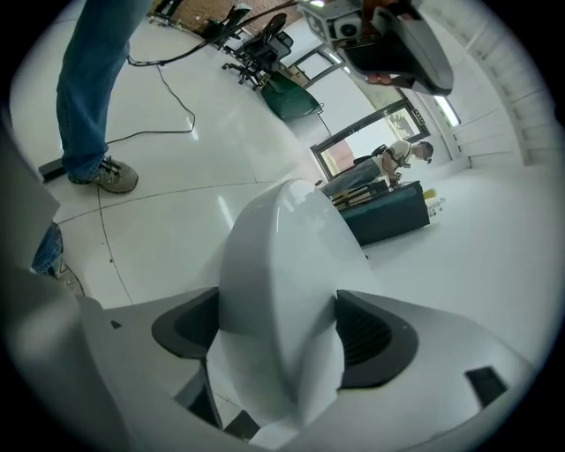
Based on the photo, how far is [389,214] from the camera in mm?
1005

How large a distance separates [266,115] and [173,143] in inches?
64.25

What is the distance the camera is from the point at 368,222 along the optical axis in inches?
44.51

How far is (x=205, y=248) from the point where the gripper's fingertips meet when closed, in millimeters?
431

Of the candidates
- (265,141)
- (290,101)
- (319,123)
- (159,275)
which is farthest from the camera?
(319,123)

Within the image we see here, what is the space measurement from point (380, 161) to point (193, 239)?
2076mm

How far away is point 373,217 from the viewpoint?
1.088 meters

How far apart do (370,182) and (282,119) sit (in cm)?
190.5

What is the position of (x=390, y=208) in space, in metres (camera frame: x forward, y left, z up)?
(0.985, -0.997, 0.139)

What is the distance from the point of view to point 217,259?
46.8cm

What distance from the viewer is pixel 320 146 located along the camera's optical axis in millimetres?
2919

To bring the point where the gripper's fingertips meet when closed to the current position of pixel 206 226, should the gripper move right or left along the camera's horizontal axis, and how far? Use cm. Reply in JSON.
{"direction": "left", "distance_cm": 27.7}

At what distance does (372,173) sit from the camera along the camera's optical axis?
5.067 ft

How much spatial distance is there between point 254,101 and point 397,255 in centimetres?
239.3

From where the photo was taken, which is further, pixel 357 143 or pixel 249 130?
pixel 357 143

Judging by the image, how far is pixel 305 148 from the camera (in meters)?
2.631

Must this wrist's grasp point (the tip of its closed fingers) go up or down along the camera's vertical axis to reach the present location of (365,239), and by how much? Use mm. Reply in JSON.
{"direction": "down", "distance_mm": 102}

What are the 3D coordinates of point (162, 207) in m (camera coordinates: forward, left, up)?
(0.372, 0.401, 0.057)

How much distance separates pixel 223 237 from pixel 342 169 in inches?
127.31

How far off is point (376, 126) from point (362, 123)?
32.3 cm

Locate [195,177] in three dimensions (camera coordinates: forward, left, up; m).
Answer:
(0.513, 0.368, 0.209)

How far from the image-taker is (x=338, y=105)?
236.4cm

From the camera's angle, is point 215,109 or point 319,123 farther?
point 319,123

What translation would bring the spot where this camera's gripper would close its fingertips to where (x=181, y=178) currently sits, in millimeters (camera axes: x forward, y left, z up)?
(351, 392, 239)

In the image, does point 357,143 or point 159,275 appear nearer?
point 159,275

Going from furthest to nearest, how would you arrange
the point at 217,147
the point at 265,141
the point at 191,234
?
the point at 265,141, the point at 217,147, the point at 191,234

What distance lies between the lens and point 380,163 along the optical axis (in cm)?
139.4
